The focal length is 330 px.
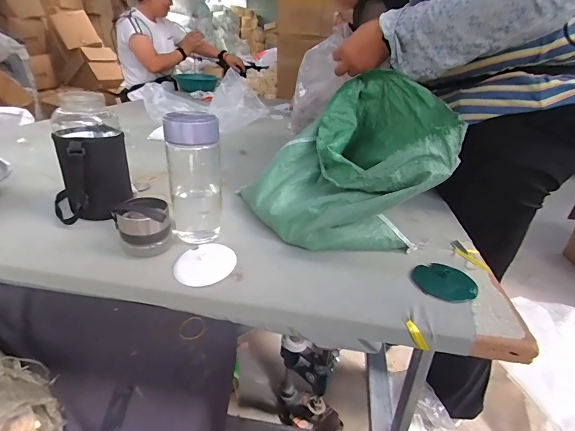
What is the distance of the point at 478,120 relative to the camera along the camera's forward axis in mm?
557

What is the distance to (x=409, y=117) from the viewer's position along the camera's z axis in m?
0.509

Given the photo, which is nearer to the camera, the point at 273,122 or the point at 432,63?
the point at 432,63

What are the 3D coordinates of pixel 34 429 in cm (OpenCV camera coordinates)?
(-28.5, 24.2, 37.7)

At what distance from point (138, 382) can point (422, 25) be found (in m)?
0.680

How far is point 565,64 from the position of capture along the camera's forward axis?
531 mm

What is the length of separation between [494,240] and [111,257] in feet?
2.498

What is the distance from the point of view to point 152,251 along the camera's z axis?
44.8 centimetres

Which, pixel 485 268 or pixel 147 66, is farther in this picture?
pixel 147 66

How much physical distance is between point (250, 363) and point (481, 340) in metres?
0.847

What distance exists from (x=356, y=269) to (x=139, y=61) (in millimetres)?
1739

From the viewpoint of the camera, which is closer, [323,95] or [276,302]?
[276,302]

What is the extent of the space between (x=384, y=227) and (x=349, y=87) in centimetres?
23.4

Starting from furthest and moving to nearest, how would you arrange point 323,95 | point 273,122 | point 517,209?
point 273,122 > point 323,95 > point 517,209

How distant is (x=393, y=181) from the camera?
1.329 feet

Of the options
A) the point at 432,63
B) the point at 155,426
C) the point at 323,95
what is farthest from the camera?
the point at 323,95

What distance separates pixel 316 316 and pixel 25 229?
0.430 m

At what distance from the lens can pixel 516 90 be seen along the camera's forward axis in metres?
0.532

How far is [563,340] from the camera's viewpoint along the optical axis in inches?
42.67

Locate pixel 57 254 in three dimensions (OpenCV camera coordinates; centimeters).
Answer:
(-30.0, 5.0, 43.6)

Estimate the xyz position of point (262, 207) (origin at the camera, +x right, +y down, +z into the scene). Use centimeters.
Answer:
(-3.9, -1.2, 51.9)

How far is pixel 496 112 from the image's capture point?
22.00 inches

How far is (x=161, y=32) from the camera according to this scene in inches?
70.49
